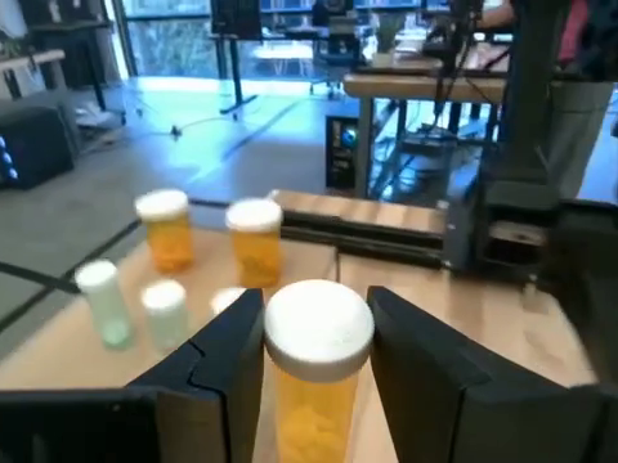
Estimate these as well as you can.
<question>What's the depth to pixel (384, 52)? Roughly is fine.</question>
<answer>roughly 195 cm</answer>
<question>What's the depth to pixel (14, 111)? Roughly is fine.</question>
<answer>roughly 275 cm</answer>
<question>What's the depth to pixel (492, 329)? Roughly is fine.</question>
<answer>roughly 52 cm</answer>
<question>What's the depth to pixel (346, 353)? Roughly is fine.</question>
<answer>roughly 9 cm</answer>
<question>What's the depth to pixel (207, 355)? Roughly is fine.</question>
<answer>roughly 7 cm</answer>
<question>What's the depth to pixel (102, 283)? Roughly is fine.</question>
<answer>roughly 27 cm</answer>
